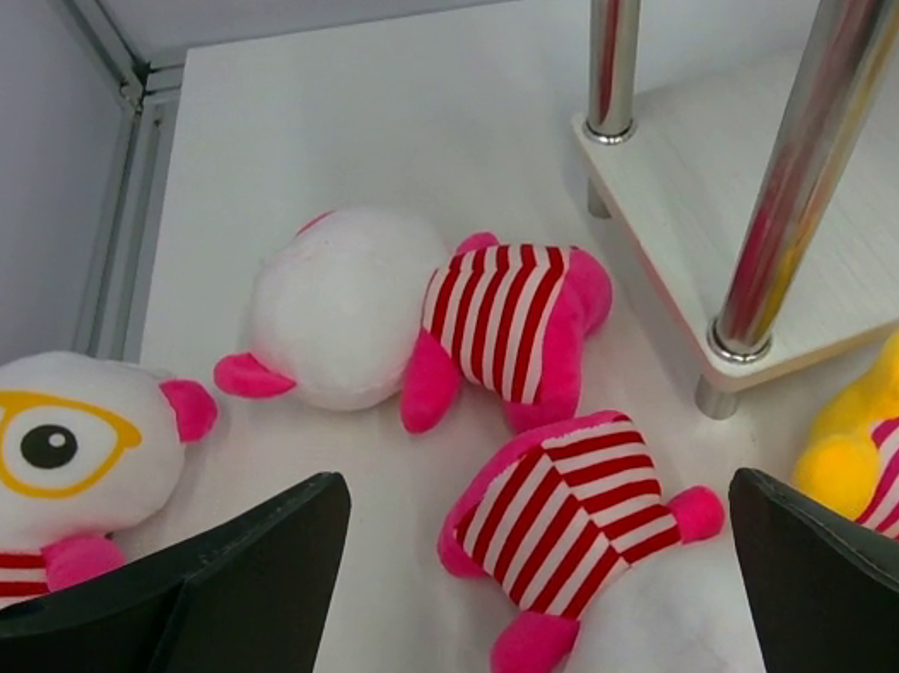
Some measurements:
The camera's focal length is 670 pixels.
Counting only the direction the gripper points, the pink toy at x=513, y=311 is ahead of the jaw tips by 6.1in.
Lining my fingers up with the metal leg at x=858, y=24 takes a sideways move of 3.3in to the right.
